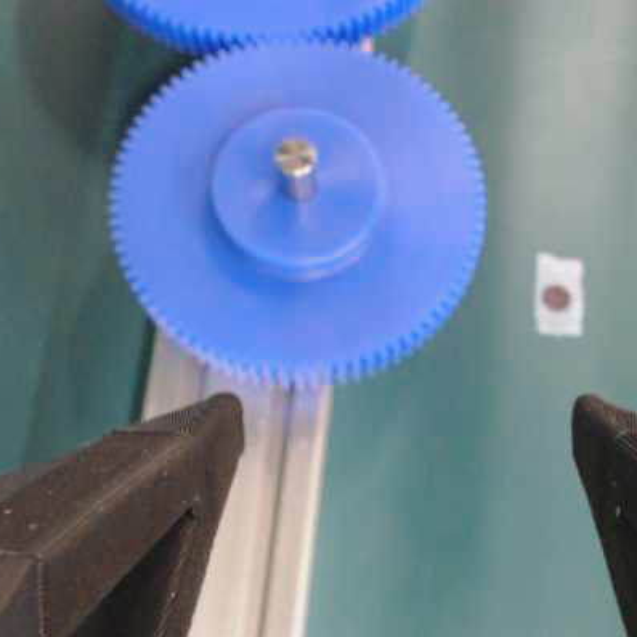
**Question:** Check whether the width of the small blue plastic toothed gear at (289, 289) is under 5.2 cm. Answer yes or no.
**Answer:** No.

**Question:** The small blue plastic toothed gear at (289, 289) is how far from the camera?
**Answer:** About 32.8 cm.

